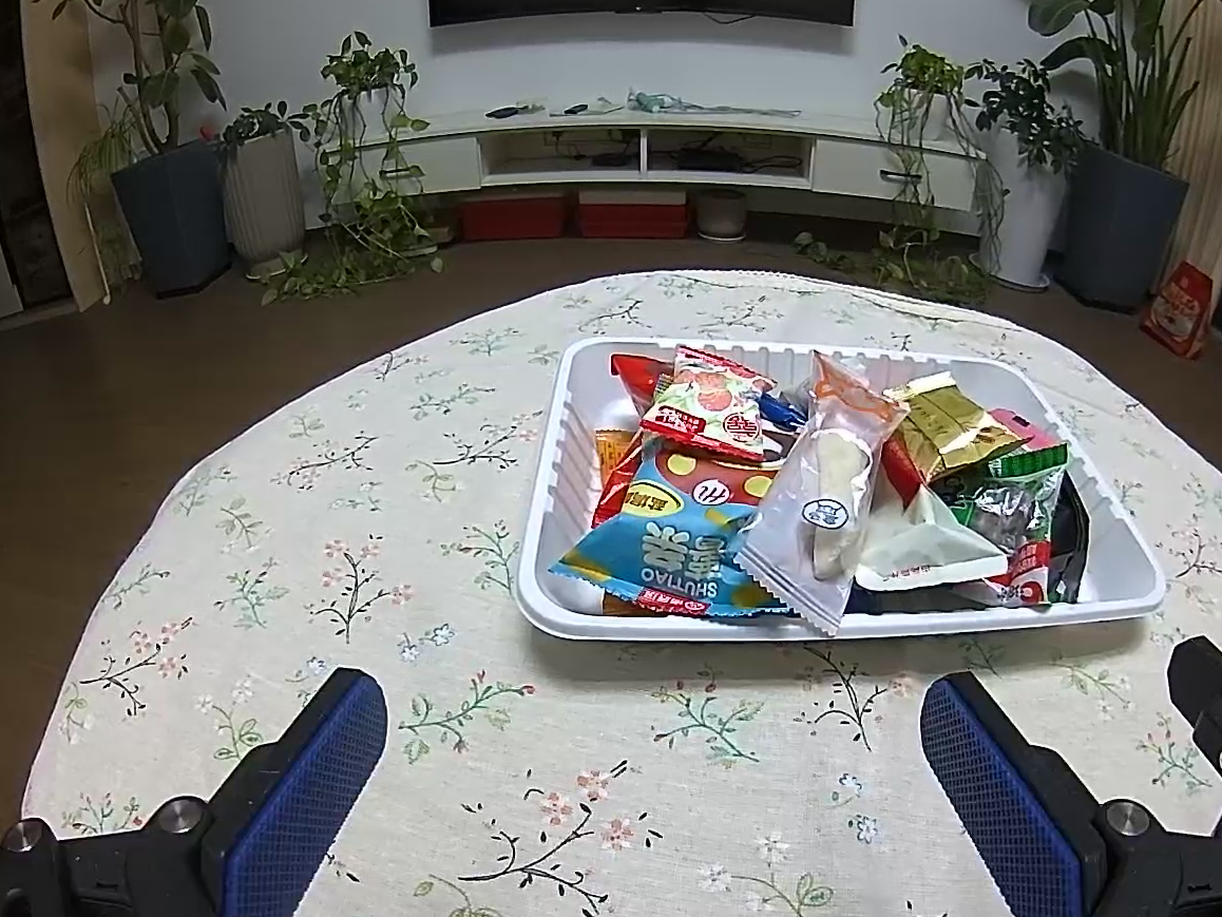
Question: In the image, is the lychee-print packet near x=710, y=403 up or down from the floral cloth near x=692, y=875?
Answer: up

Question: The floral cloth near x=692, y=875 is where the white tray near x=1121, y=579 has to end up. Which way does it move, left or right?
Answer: left

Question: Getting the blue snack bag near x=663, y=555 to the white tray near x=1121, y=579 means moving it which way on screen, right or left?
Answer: right

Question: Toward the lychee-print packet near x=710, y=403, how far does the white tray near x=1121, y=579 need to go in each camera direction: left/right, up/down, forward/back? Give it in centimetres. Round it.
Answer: left 19cm, up 7cm, back 0cm

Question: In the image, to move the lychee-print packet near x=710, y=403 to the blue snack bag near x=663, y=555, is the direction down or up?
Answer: down

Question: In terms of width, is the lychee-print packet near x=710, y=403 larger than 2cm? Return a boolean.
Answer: true

